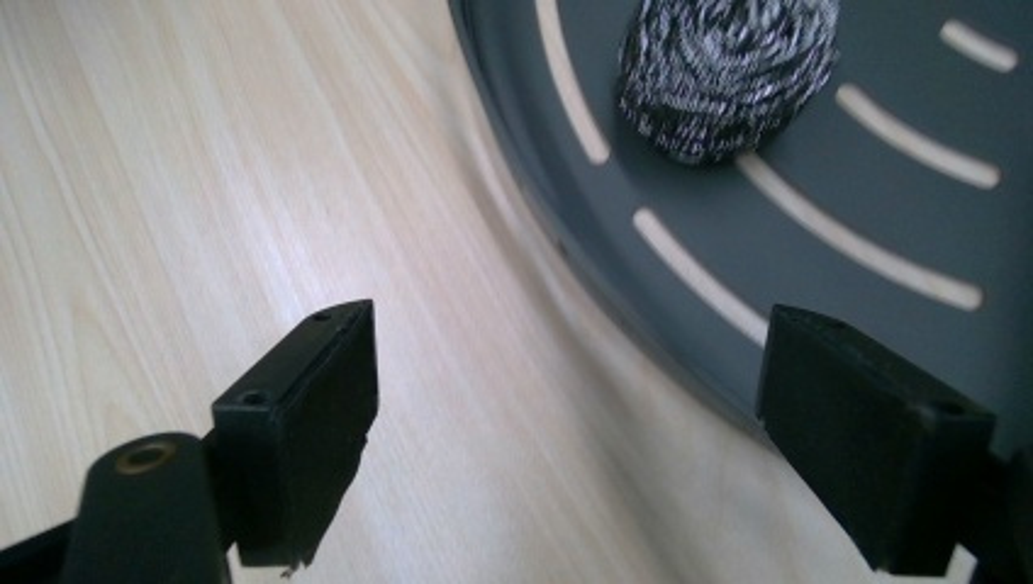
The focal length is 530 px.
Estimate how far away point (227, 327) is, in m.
0.19
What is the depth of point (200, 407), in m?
0.19
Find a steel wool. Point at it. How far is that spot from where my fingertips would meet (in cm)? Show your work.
Where the fingertips would meet: pixel (557, 322), depth ≈ 11.2 cm
Steel wool: pixel (729, 74), depth ≈ 14.3 cm
Forward = object depth - fingertip depth = 14.3 - 11.2 = 3.1 cm
Right of the fingertips ≈ 4.9 cm
Down from the fingertips ≈ -6.6 cm
Distance = sqrt(forward^2 + right^2 + down^2) = sqrt(3.1^2 + 4.9^2 + (-6.6)^2) = 8.8 cm
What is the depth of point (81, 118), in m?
0.21
